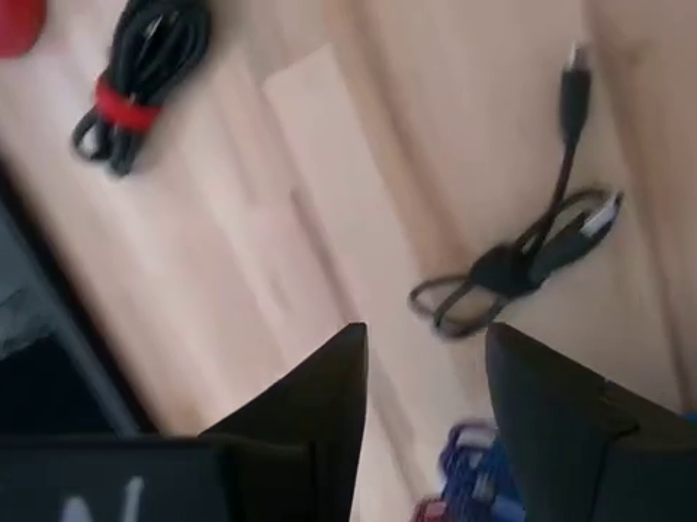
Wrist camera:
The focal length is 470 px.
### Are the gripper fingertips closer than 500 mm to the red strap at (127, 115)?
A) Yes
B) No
A

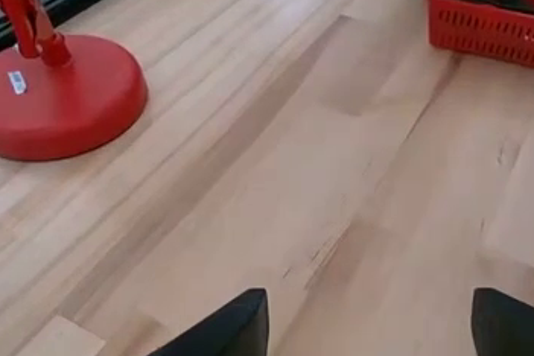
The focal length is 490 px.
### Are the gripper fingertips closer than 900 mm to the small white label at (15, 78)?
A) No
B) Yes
B

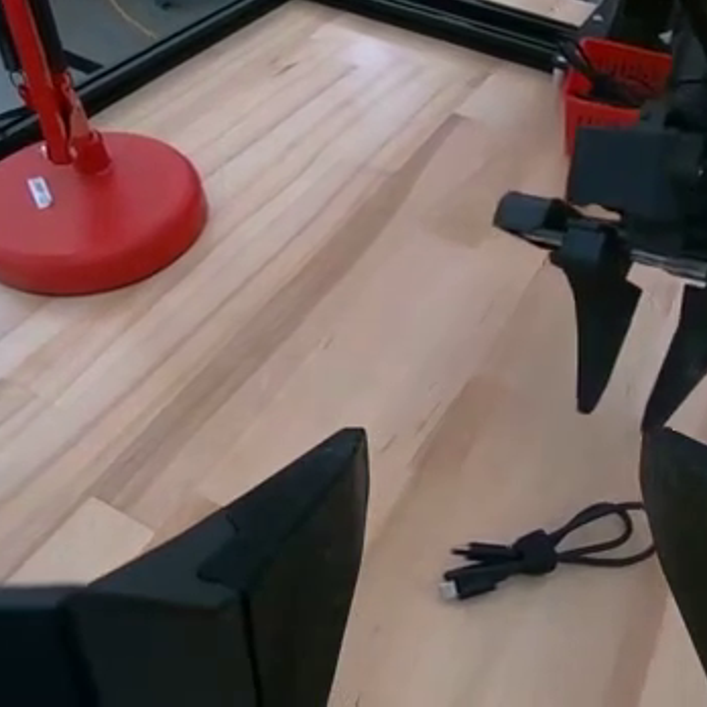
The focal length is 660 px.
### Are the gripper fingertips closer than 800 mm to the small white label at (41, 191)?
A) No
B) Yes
B

